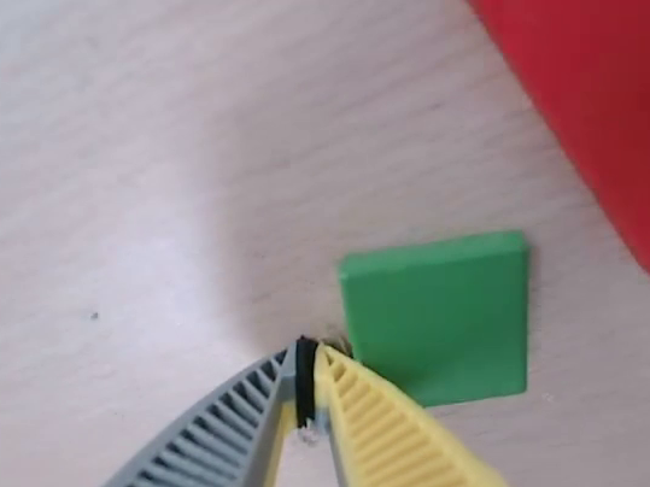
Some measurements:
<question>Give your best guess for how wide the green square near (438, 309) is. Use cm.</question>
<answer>About 3.8 cm.</answer>
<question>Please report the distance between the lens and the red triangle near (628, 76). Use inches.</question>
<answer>The red triangle near (628, 76) sits about 3.8 in away.</answer>
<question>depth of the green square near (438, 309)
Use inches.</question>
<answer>4.6 in from the camera.</answer>
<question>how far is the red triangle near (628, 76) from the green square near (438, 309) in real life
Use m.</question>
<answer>0.055 m or so.</answer>
